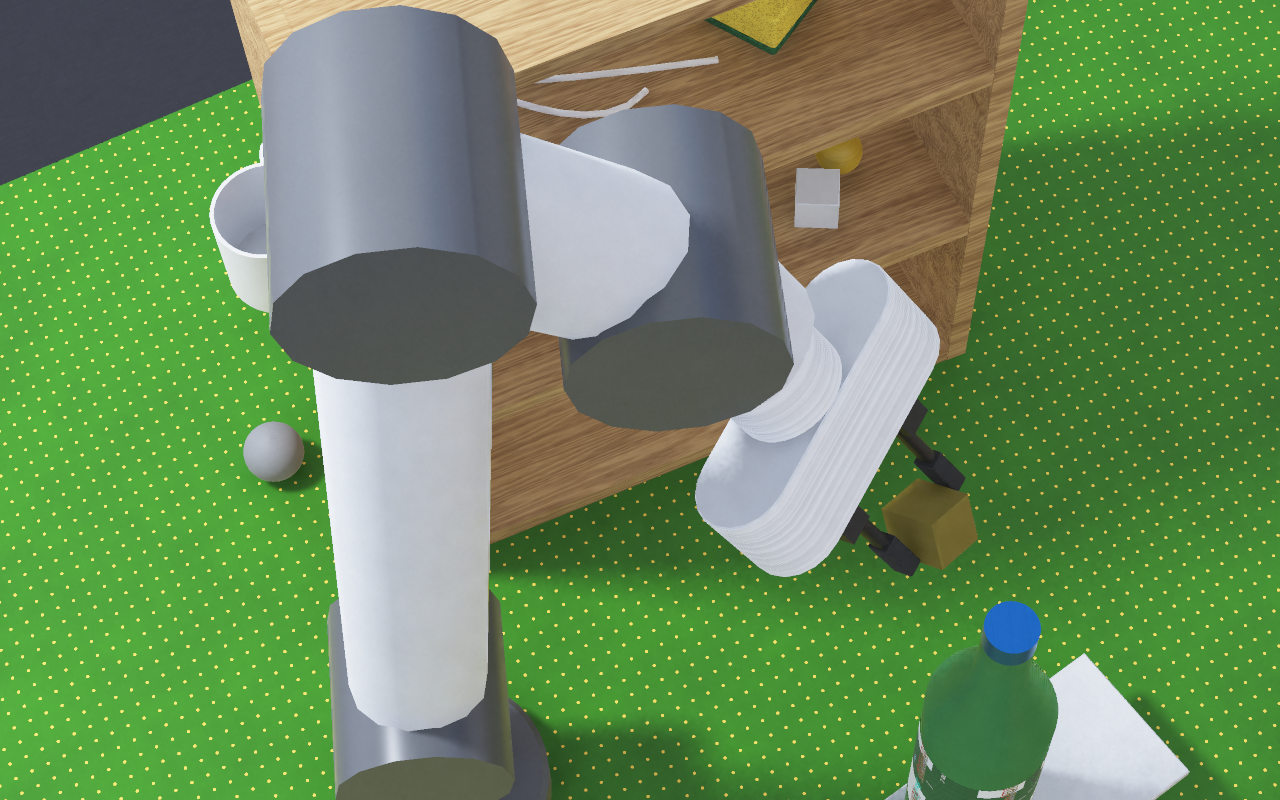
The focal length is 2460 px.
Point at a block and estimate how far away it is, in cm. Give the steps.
Location: (931, 522)
Edge pixels: (905, 488), (962, 552)
Apparent size = sqrt((962 - 905)^2 + (552 - 488)^2) = 86 px
True size: about 4.7 cm
Distance from the camera = focal length * true size / apparent size = 2460 * 4.7 / 86 = 134.4 cm
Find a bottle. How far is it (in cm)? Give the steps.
Location: (986, 716)
Edge pixels: (925, 693), (1056, 719)
Apparent size = sqrt((1056 - 925)^2 + (719 - 693)^2) = 134 px
True size: about 7.5 cm
Distance from the camera = focal length * true size / apparent size = 2460 * 7.5 / 134 = 137.7 cm
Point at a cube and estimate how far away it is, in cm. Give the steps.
Location: (817, 198)
Edge pixels: (816, 227), (818, 169)
Apparent size = sqrt((818 - 816)^2 + (227 - 169)^2) = 58 px
True size: about 3.8 cm
Distance from the camera = focal length * true size / apparent size = 2460 * 3.8 / 58 = 161.2 cm
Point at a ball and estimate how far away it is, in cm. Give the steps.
Location: (273, 451)
Edge pixels: (243, 452), (303, 452)
Apparent size = 303 - 243 = 60 px
True size: about 4.2 cm
Distance from the camera = focal length * true size / apparent size = 2460 * 4.2 / 60 = 172.2 cm
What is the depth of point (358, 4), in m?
1.301
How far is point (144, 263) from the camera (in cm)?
184.9
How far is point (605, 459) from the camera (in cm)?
174.3
